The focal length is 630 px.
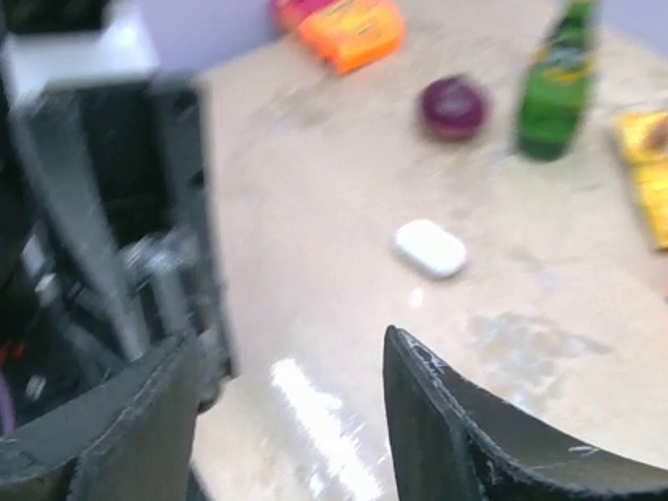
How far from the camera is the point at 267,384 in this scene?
0.517 meters

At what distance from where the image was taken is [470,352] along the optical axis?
529 mm

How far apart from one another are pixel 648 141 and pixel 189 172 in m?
0.542

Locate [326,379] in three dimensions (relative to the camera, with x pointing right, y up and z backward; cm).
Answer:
(-0.7, -10.7, -51.7)

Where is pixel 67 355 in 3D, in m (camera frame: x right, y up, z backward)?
(-0.229, -0.091, -0.520)

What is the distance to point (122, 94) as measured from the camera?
9.79 inches

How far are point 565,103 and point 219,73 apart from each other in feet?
1.395

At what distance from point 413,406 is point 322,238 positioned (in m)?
0.506

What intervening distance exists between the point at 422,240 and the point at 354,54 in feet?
1.009

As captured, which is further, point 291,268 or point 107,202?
point 291,268

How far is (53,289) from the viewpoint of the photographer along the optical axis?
0.261 m

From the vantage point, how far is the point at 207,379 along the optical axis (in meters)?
0.214

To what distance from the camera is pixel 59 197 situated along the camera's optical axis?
228 millimetres

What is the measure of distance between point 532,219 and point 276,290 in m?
0.258

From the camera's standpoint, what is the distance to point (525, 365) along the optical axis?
1.702 ft

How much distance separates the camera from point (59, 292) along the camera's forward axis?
0.256 meters

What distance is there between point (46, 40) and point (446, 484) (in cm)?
23.5

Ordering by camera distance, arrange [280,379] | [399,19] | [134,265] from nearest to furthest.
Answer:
[134,265]
[280,379]
[399,19]

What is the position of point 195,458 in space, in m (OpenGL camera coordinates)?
(-0.108, -0.163, -0.478)

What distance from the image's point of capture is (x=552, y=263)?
584mm

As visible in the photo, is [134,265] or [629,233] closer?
[134,265]

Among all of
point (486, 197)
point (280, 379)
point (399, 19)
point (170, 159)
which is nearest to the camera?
point (170, 159)
